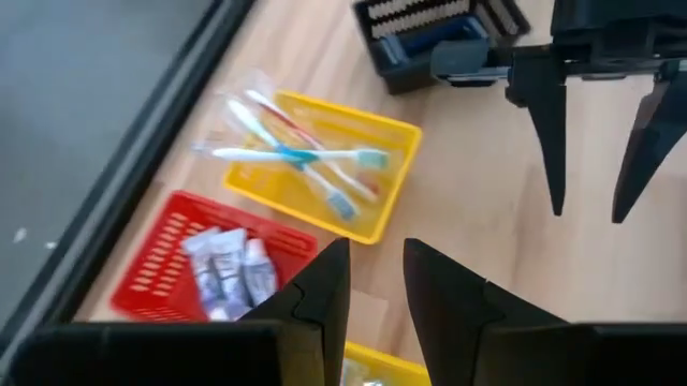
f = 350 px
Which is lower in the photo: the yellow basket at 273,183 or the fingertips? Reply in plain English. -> The fingertips are lower in the photo.
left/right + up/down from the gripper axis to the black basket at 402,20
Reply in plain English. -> In the gripper's frame, pointing the fingers straight at the black basket at 402,20 calls for a shift of 5.4 cm right and 11.1 cm up.
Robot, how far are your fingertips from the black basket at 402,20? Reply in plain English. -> 37.6 cm.
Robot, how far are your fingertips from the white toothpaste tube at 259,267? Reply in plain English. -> 22.9 cm.
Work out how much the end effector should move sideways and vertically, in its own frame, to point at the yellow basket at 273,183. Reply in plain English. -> The gripper should go 8.7 cm left and 5.5 cm down.
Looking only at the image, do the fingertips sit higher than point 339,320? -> Yes.
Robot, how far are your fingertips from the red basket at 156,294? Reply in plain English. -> 29.2 cm.
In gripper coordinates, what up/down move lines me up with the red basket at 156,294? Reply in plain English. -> In the gripper's own frame, the vertical correction needed to align with the red basket at 156,294 is 14.0 cm down.
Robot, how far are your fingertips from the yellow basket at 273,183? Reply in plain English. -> 26.5 cm.
